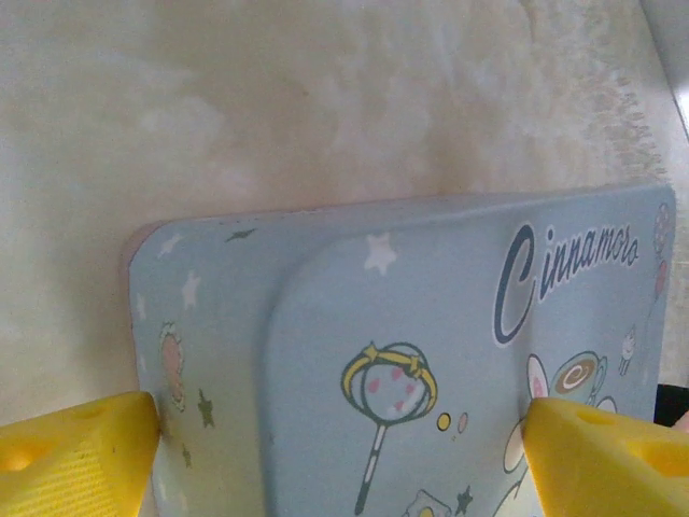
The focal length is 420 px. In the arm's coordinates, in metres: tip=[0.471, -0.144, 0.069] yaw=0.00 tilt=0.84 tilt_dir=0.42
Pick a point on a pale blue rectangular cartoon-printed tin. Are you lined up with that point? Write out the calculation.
Pale blue rectangular cartoon-printed tin: at (346, 361)
Going straight down, the gripper lands at: (348, 415)
Gap right in the image ≈ -0.020 m
Gap up in the image ≈ 0.023 m
Image right, in the arm's axes = (cos(yaw), sin(yaw)) = (cos(0.00), sin(0.00)) = (1.000, 0.000)
Image up, in the arm's axes = (-sin(yaw), cos(yaw)) = (0.000, 1.000)
Move = gap right * image right + gap up * image up = -0.020 * (1.000, 0.000) + 0.023 * (0.000, 1.000) = (-0.020, 0.023) m
New position = tip + move = (0.471, -0.144) + (-0.020, 0.023) = (0.451, -0.121) m
Distance to move = sqrt((-0.020)^2 + 0.023^2) = 0.030 m
Lined up (within 0.02 m)? 0.030 >= 0.02, so no
